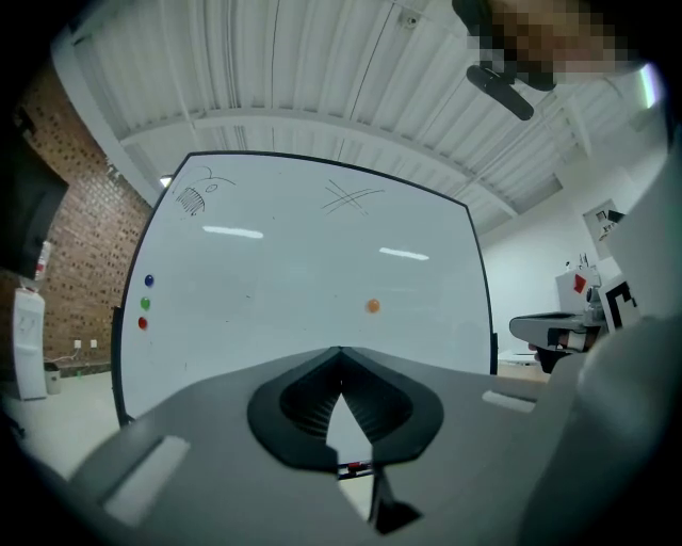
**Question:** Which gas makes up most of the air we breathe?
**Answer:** Nitrogen

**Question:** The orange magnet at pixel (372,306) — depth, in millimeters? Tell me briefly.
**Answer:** Maybe 383 millimetres.

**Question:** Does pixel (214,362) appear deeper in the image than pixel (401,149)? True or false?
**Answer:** false

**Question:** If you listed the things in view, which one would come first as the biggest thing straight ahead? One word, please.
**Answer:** Whiteboard

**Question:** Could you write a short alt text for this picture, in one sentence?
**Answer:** A wide-angle view past a dark gripper toward a whiteboard with a few doodles and coloured round magnets.

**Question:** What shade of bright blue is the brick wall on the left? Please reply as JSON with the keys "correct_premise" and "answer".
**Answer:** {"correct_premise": false, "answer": "The brick wall isn't blue; it is brownish."}

